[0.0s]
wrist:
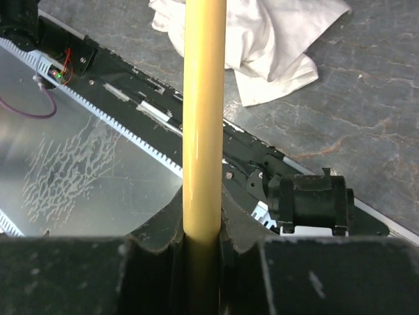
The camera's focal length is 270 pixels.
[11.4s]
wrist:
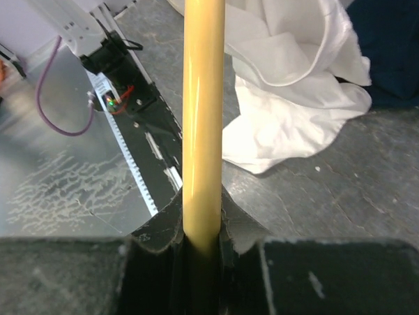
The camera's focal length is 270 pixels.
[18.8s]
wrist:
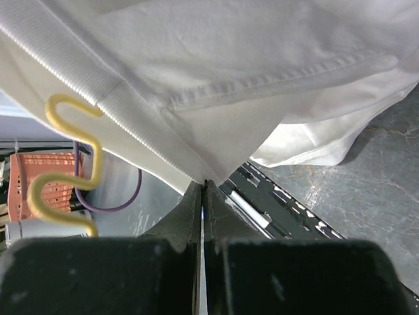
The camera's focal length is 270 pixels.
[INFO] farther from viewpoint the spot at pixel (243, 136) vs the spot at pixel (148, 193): The spot at pixel (148, 193)
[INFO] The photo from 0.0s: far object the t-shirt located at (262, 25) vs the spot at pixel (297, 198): The t-shirt located at (262, 25)
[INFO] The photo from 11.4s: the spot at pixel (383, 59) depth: 0.448 metres
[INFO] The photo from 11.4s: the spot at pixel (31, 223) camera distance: 0.556 metres
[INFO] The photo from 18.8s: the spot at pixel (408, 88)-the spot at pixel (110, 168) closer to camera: The spot at pixel (408, 88)
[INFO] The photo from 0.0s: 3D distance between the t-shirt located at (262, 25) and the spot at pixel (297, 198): 0.236 metres
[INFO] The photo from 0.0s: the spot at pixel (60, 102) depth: 0.593 metres
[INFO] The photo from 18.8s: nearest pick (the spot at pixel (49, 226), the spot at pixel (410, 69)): The spot at pixel (410, 69)
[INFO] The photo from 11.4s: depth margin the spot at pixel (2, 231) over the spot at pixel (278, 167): 0.117 metres
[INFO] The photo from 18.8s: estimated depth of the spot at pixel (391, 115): 0.246 metres
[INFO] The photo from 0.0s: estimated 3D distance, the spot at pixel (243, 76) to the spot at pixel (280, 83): 0.060 metres
